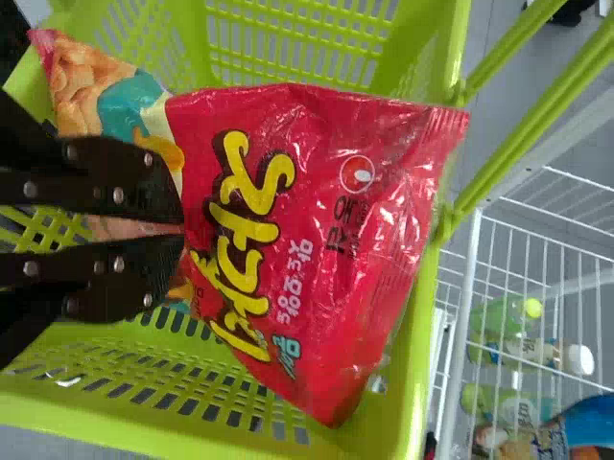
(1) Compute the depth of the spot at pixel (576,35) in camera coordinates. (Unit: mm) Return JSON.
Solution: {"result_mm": 1739}
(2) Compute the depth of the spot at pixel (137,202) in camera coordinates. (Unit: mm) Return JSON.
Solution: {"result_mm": 144}
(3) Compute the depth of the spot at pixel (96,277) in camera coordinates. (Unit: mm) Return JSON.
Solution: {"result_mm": 122}
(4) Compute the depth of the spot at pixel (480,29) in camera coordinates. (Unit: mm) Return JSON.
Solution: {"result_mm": 1665}
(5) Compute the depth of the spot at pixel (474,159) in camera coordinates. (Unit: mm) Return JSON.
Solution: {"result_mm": 1453}
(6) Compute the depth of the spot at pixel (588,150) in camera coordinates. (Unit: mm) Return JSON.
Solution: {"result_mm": 1514}
